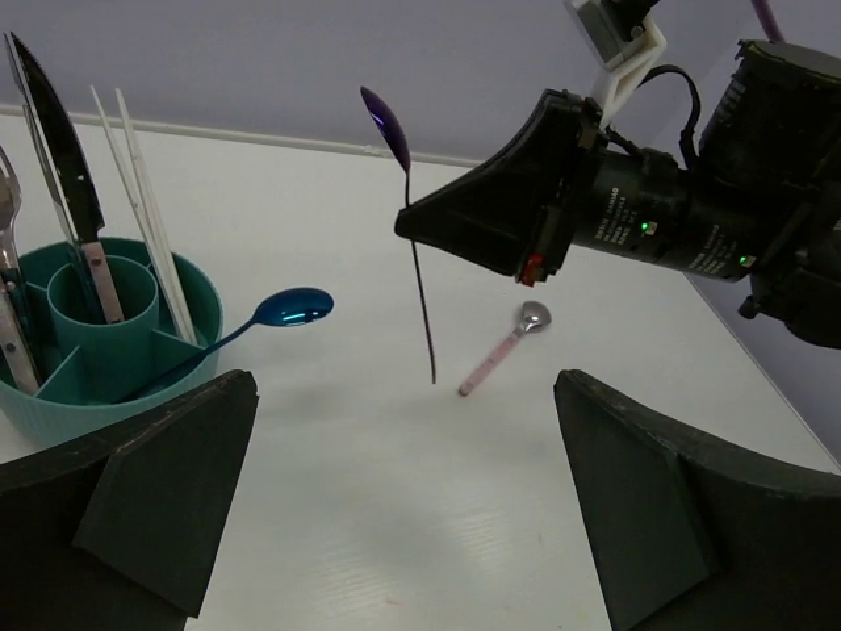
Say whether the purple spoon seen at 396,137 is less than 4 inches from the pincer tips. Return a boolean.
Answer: False
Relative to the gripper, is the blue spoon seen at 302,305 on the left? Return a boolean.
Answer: True
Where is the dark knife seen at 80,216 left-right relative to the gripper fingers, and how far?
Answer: Left by 8.4 inches.
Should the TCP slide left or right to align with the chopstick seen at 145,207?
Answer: Left.
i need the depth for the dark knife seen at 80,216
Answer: 12.8 inches.
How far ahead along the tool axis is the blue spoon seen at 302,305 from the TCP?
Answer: 6.3 inches.
